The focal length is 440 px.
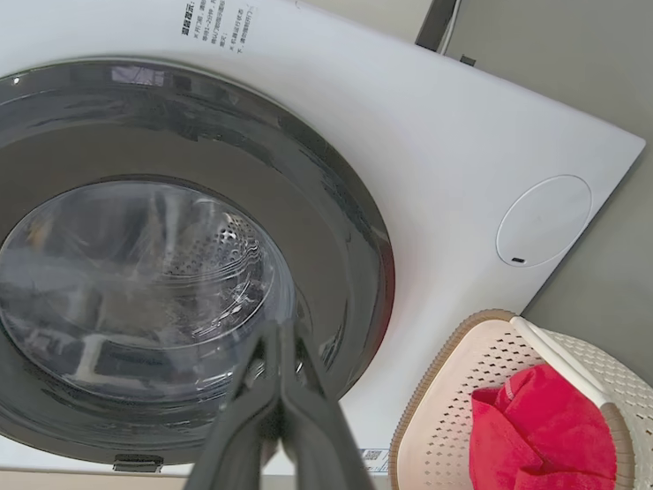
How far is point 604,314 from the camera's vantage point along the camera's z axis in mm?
550

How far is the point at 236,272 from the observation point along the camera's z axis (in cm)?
49.6

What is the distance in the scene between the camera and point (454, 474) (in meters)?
0.591

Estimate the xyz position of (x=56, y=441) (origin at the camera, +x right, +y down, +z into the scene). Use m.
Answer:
(-0.343, 0.248, 0.492)

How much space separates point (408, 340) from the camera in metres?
0.602

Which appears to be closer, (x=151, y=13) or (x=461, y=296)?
(x=151, y=13)

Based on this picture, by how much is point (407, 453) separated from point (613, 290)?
12.79 inches

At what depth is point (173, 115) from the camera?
34.8 centimetres

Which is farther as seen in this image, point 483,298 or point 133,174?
point 483,298

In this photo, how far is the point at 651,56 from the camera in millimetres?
576

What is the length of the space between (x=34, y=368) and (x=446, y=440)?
1.772 feet

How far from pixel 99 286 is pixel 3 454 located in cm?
31.0

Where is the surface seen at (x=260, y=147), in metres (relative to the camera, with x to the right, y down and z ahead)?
(-0.058, -0.084, 0.383)

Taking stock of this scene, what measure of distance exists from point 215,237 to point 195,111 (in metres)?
0.153

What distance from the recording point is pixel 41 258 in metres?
0.416

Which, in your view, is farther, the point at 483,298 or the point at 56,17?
the point at 483,298

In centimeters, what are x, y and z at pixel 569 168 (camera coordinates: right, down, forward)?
(28.3, -8.8, 55.2)

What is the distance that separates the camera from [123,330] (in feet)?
1.652

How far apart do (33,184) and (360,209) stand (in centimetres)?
29.6

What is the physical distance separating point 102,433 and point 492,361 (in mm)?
505

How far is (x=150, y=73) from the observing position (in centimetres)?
32.9
